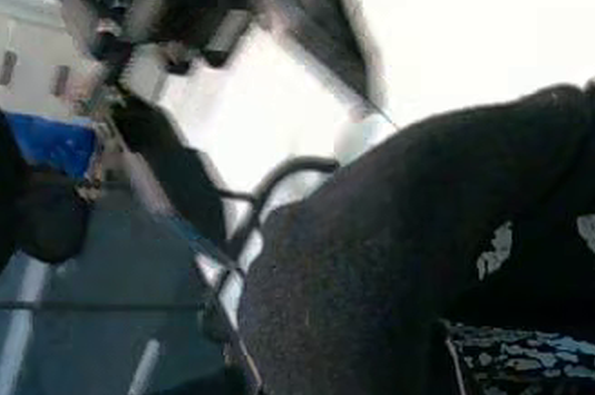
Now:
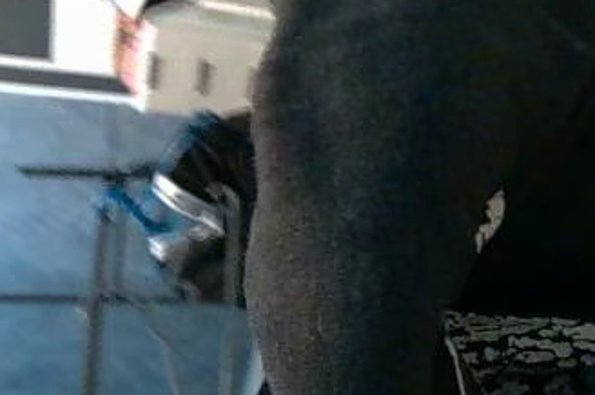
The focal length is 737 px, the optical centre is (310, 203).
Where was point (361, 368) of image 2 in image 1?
on the gripper
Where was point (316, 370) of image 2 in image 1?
on the gripper
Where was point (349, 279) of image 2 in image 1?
on the gripper
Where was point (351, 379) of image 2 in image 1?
on the gripper
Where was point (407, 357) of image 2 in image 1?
on the gripper
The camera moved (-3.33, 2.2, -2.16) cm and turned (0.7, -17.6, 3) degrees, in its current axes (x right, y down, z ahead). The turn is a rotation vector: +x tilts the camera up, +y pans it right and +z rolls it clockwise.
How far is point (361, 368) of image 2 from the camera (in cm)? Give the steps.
In image 1: it moves with the camera, so can't triangulate
Estimated depth ~ 6.9 cm
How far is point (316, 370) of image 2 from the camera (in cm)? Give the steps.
In image 1: it moves with the camera, so can't triangulate
Estimated depth ~ 6.8 cm
